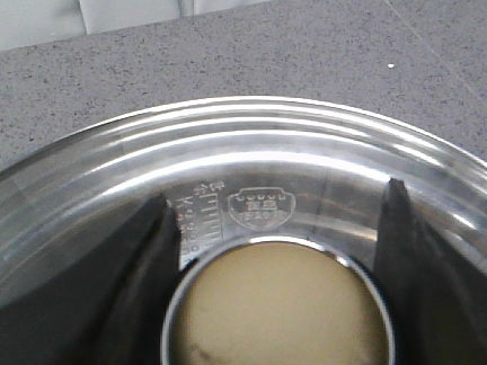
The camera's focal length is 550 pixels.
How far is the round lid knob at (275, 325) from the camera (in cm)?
9.4
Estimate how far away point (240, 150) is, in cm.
20.4
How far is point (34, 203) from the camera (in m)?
0.18
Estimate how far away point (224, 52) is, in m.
0.47
